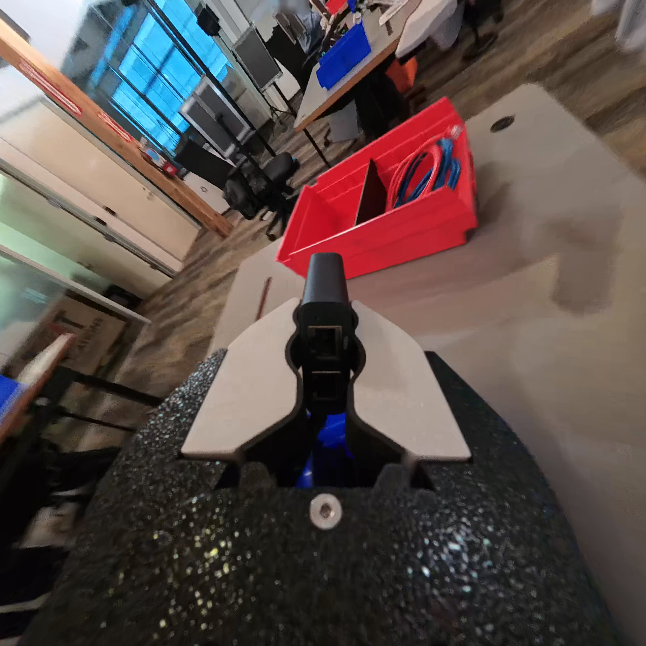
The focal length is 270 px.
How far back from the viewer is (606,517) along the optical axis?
18.4 centimetres

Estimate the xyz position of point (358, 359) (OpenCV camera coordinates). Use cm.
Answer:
(1.2, 1.3, 9.6)

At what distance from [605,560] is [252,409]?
26.2cm

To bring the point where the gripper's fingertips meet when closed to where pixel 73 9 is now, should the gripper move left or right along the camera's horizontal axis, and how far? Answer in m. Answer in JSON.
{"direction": "left", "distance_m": 2.777}

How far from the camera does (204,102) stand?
59.07 inches

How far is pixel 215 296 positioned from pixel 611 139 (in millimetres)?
2917

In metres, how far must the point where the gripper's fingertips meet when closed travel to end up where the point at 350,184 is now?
0.475

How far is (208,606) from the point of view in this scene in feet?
0.128

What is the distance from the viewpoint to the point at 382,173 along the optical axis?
0.498m

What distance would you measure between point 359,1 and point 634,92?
216.5 cm

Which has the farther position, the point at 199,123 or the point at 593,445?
the point at 199,123

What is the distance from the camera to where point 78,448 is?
291.0 centimetres

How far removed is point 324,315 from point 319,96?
6.271 feet

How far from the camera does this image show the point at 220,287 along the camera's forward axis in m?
2.873

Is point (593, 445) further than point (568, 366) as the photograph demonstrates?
No

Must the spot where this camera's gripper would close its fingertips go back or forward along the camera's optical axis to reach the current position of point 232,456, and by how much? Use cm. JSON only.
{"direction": "back", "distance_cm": 8.2}

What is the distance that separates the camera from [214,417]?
0.071m

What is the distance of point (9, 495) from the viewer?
1.142 m

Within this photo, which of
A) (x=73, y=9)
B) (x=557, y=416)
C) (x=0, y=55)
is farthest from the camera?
(x=73, y=9)

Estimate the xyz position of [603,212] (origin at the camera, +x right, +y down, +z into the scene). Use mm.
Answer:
(294, -116, 284)

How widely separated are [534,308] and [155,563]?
34.2 centimetres

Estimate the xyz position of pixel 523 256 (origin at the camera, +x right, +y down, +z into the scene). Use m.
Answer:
(0.231, -0.076, 0.313)

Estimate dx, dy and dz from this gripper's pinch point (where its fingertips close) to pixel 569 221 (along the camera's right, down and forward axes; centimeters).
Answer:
(27.3, -10.4, 15.7)

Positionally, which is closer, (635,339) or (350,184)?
(635,339)

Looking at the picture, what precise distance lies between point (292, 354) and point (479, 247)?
1.159 ft

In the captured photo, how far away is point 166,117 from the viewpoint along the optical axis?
15.175ft

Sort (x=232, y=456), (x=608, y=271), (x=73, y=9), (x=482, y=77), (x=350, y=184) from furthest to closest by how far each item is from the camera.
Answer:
1. (x=73, y=9)
2. (x=482, y=77)
3. (x=350, y=184)
4. (x=608, y=271)
5. (x=232, y=456)
